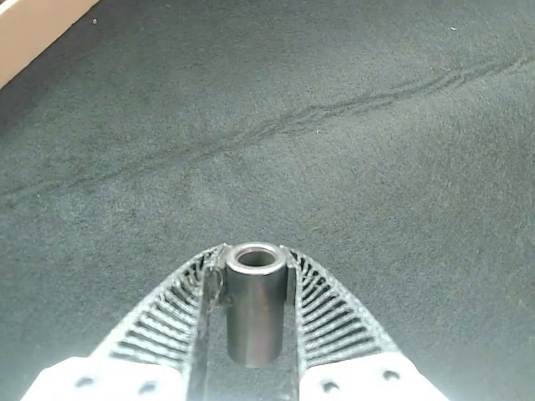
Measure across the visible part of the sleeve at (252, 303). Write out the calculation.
Actual span ≈ 4.3 cm
Endpoints: (246, 366), (258, 242)
Span in pixels = √((258 - 246)² + (366 - 242)²) = 125 px
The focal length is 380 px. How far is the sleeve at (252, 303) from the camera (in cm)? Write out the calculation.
Depth = focal length · actual span / span in pixels = 380 · 4.3 / 125 = 13.1 cm
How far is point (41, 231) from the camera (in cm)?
21.7
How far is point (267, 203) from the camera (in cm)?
24.4
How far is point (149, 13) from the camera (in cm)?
30.8
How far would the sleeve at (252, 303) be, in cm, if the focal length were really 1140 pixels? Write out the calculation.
Depth = focal length · actual span / span in pixels = 1140 · 4.3 / 125 = 39.2 cm
